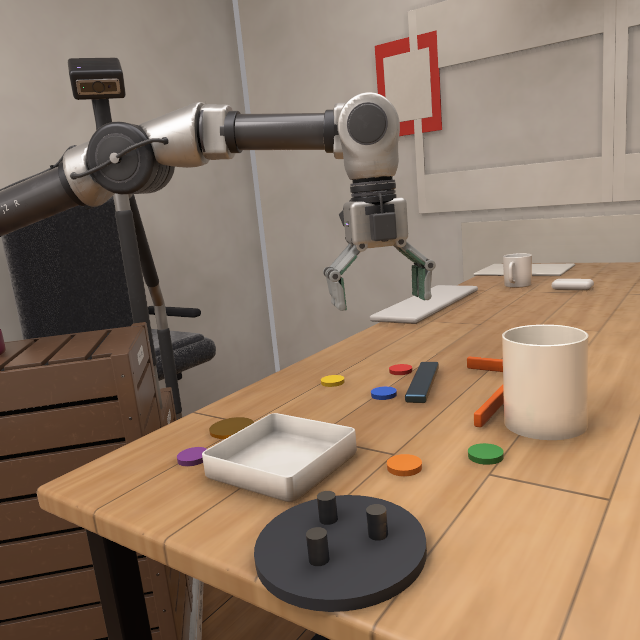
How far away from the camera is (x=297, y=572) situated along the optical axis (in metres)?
0.53

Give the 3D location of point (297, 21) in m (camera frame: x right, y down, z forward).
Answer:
(-0.108, -1.439, 2.765)

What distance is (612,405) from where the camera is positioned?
0.85 meters

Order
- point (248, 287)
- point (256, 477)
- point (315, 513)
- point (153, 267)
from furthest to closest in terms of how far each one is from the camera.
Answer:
point (248, 287) → point (153, 267) → point (256, 477) → point (315, 513)

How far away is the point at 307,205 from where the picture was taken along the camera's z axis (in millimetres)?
2983

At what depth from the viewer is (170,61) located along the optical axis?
2.77m

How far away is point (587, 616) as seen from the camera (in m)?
0.46

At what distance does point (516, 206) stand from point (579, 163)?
0.28m

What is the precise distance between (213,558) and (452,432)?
385 millimetres

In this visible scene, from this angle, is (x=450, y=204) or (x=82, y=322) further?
(x=450, y=204)

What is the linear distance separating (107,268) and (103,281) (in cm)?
5.5

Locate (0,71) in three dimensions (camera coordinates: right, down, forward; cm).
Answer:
(-119.1, -92.6, 213.8)

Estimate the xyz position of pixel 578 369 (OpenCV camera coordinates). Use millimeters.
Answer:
(336, 64, 745)

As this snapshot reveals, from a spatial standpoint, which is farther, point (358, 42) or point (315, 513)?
point (358, 42)

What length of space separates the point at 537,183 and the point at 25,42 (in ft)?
6.80

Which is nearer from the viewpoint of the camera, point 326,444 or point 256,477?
point 256,477

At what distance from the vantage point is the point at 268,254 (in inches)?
126.51

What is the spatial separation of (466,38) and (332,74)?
26.24 inches

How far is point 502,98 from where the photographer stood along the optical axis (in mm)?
2313

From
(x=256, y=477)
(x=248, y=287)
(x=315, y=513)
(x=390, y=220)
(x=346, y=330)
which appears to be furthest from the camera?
(x=248, y=287)

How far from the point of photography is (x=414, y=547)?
0.55 meters

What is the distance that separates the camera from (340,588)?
500 millimetres

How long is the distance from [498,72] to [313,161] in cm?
97.8
